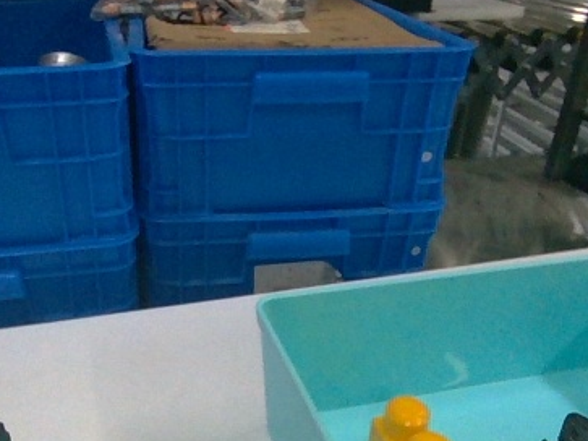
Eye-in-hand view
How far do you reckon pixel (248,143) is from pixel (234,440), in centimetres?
29.5 cm
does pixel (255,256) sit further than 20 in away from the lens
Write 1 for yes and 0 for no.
1
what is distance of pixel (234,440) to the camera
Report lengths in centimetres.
43.3 cm
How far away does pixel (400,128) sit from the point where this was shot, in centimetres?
66.0 cm
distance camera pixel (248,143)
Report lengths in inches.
24.7 in
